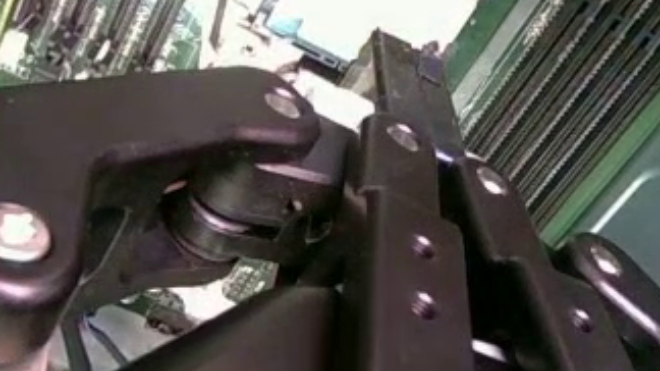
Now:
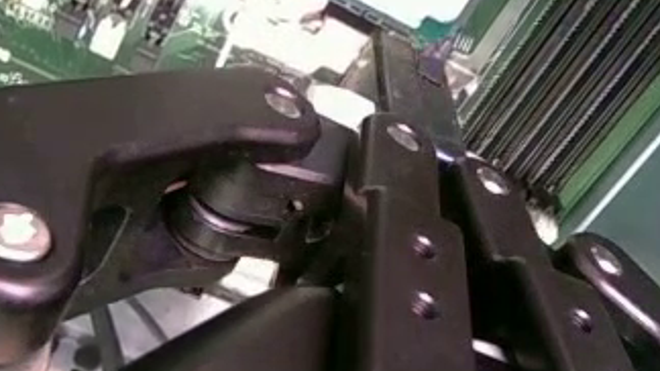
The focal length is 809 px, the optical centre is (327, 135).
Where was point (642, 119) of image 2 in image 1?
[615, 168]
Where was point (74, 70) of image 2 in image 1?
hidden
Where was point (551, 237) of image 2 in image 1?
hidden
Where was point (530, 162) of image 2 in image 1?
hidden
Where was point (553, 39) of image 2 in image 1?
[526, 90]
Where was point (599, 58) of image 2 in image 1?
[573, 108]
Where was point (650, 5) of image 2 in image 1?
[623, 57]
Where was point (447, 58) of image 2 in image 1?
hidden
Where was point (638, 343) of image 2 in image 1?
on the gripper
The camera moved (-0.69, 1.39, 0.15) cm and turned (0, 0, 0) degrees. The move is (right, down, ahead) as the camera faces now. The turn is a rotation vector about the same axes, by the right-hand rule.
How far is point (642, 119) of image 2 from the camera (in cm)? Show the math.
Same point in image 1: (615, 168)
Lens distortion: small
With the camera's turn undone = (615, 168) rotated by (0, 0, 0) degrees = (615, 168)
Parallax in y = 168 − 119 = 49 px
Pixels from centre = 168 − 135 = 33 px
Depth = (focal length × move down − pixels from centre × move ahead) ÷ parallax = (809 × 1.39 − 33 × 0.15) ÷ 49 = (1124.51 − 4.95) ÷ 49 = 1119.56 ÷ 49 = 22.8 cm
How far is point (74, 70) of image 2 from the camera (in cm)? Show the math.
Same point in image 1: hidden, so can't triangulate
Estimated depth ≈ 23.1 cm
